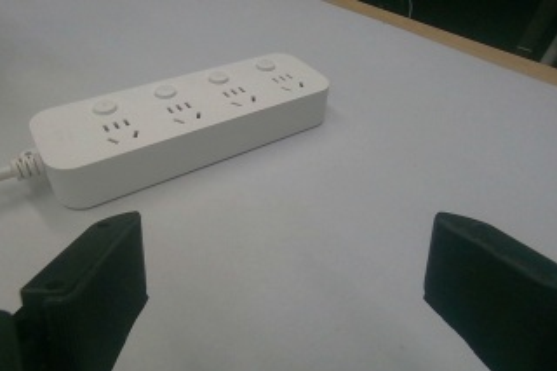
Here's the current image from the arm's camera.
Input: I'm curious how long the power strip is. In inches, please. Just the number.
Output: 7.7
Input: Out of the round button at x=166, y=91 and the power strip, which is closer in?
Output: power strip
